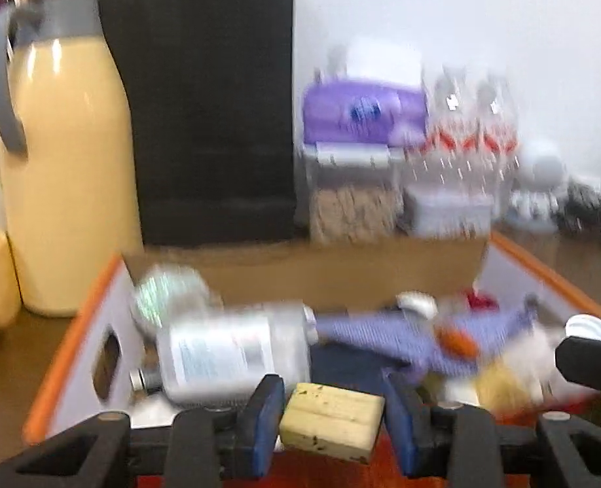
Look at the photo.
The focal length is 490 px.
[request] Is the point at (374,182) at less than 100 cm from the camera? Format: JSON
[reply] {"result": true}
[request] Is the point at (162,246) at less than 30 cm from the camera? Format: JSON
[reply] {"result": false}
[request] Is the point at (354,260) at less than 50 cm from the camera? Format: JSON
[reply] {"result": true}
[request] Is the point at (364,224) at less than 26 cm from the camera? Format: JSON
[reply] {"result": false}
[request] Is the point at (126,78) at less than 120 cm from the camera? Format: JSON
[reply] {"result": true}
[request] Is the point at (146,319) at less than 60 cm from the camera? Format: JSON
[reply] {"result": true}
